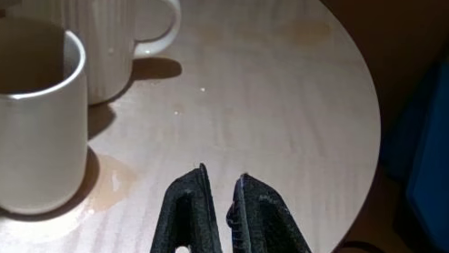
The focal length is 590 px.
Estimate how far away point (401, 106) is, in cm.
87.3
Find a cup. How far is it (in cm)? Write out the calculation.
Pixel: (16, 57)
Edges: (14, 17), (20, 213)
Size in the image = sqrt((20 - 14)^2 + (213 - 17)^2) = 196 px
True size ≈ 11.5 cm
Depth = focal length * true size / size in the image = 590 * 11.5 / 196 = 34.6 cm
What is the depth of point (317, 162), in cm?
43.2
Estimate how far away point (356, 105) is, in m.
0.483
